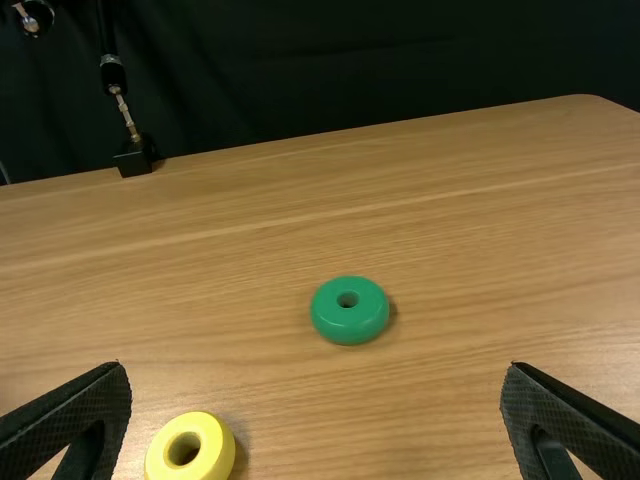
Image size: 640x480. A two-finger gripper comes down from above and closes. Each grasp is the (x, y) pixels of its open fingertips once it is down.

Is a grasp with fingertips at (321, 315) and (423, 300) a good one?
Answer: No

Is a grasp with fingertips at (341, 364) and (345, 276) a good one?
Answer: Yes

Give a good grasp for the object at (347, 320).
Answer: [[299, 320], [402, 310]]

